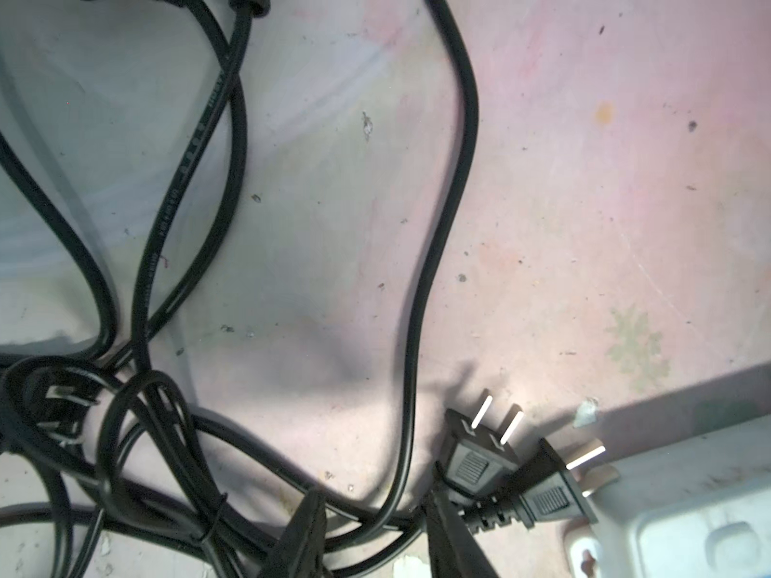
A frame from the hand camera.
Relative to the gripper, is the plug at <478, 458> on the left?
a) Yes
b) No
b
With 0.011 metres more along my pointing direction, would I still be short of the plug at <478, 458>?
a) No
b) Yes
b
